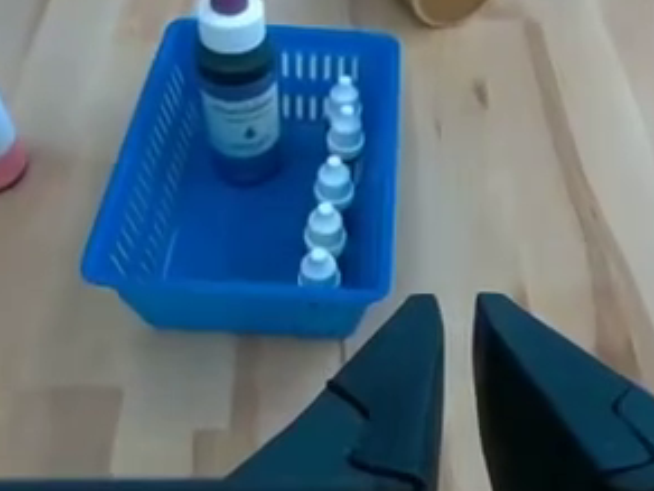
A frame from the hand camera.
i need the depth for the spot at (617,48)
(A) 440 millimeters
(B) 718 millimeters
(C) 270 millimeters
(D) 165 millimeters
(A) 440 millimeters
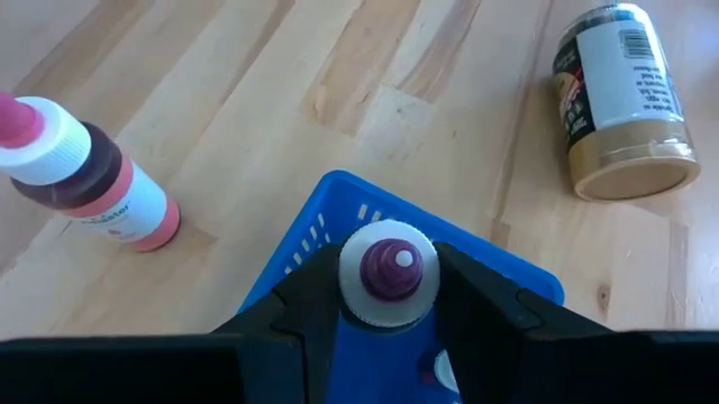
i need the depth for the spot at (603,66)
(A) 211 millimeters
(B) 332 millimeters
(A) 211 millimeters
